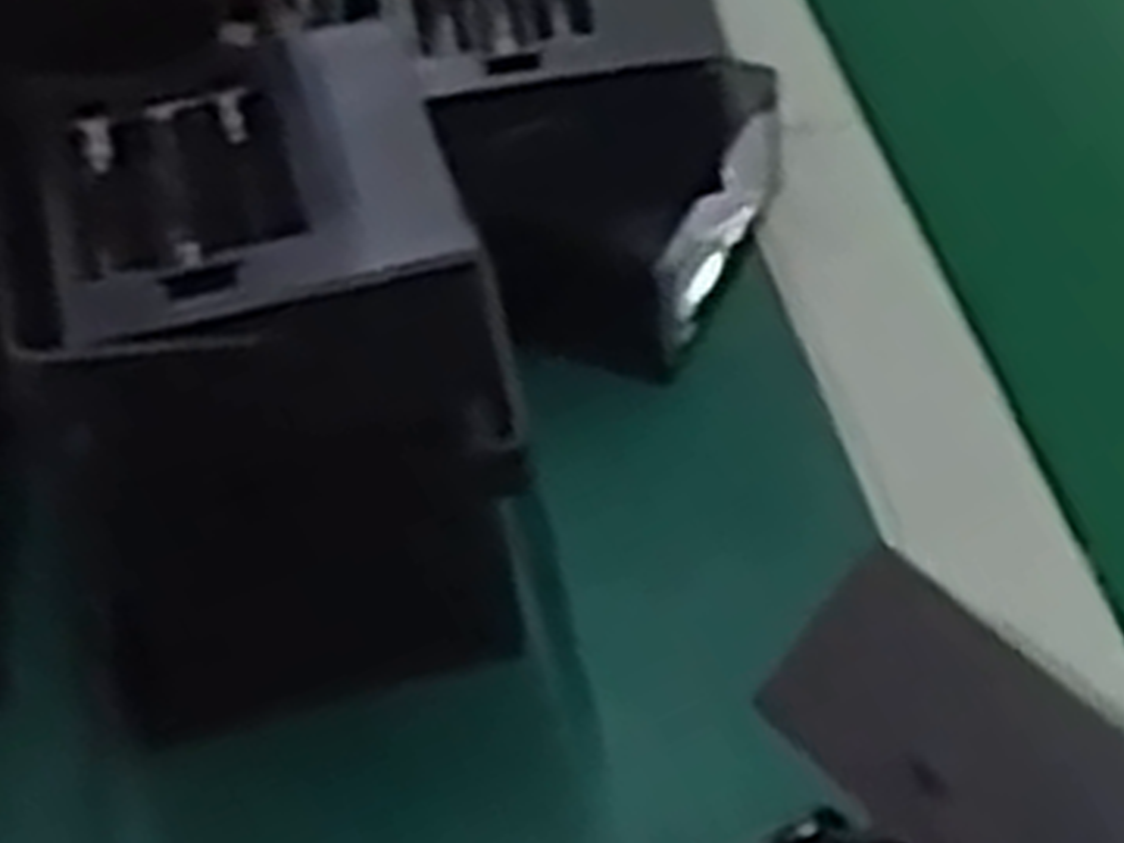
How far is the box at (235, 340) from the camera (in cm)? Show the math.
Edge pixels: (198, 56), (363, 692)
Physical size ~ 14.4 cm
Size in pixels = sqrt((363 - 198)**2 + (692 - 56)**2) = 657 px
Focal length ~ 2350 px
Distance = focal length * physical size / size in pixels = 2350 * 14.4 / 657 = 51.5 cm
